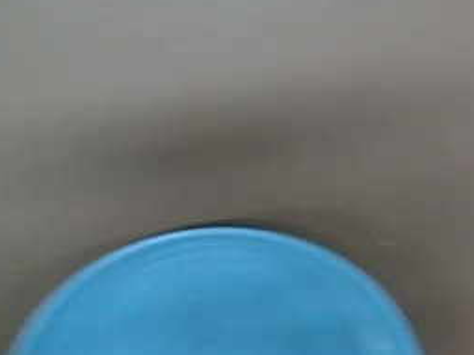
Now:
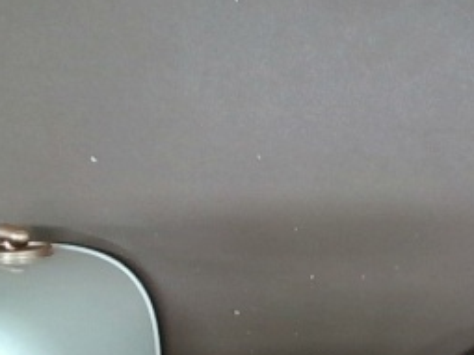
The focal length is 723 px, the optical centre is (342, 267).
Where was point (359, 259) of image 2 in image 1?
out of view
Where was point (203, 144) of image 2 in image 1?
out of view
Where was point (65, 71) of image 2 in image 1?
out of view
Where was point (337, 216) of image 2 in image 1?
out of view
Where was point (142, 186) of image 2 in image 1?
out of view
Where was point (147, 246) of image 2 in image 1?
out of view
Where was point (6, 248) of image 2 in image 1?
out of view
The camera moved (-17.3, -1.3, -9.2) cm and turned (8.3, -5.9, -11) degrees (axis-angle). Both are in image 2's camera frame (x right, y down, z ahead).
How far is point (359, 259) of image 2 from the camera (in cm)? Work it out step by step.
In image 1: out of view, so can't triangulate
Depth by eye ≈ 42.4 cm
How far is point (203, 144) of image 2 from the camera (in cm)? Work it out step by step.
In image 1: out of view, so can't triangulate
Depth by eye ≈ 40.9 cm
